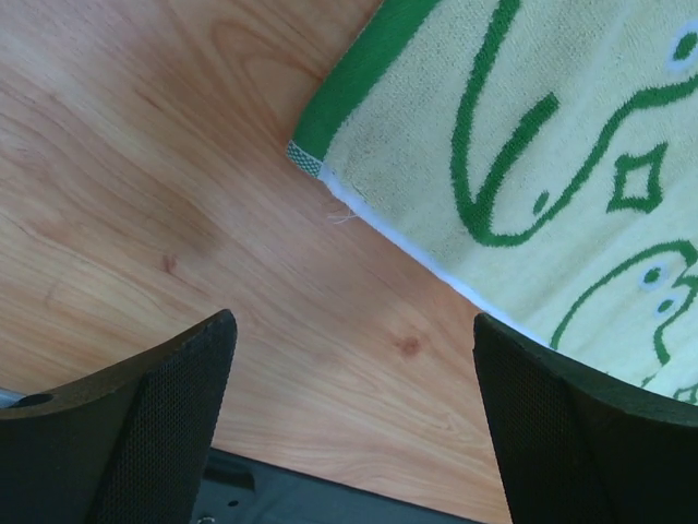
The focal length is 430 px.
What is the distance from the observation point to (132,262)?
0.157m

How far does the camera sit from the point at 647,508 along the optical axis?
6.2 cm

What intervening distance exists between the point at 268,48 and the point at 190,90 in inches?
1.08

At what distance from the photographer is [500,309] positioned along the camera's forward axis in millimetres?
234

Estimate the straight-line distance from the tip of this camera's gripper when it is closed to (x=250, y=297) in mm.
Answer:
56

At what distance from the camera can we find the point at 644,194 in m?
0.213

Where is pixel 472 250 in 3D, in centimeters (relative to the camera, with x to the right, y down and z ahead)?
(5.6, -0.7, 20.4)

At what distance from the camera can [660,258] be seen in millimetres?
248

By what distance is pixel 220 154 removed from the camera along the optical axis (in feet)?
0.473

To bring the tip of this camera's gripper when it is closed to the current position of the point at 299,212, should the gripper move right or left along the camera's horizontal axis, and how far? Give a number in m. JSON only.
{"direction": "left", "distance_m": 0.021}

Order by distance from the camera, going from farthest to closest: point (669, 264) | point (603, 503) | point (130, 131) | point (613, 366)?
point (613, 366) → point (669, 264) → point (130, 131) → point (603, 503)

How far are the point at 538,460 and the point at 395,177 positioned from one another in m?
0.110

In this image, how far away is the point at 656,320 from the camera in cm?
28.9

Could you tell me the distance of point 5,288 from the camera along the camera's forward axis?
0.488 ft

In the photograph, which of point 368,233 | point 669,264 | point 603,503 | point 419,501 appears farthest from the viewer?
point 419,501

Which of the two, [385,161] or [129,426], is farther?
[385,161]

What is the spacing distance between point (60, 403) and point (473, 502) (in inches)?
16.03

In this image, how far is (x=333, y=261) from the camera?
0.184m

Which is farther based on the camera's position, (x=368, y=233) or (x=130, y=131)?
(x=368, y=233)

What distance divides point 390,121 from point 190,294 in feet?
0.341

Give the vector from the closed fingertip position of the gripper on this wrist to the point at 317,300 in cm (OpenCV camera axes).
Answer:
(-1.6, -0.4, 4.6)

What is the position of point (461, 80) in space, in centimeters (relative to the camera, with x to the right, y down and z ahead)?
(3.8, -6.7, 15.3)

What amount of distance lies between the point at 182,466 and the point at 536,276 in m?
0.191

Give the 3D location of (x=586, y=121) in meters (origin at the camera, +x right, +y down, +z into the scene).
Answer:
(0.098, -0.061, 0.179)

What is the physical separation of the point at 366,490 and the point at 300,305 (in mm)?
197

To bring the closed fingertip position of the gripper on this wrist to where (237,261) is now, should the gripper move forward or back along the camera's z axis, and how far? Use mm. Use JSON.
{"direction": "forward", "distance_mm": 21}

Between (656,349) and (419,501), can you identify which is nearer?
(656,349)
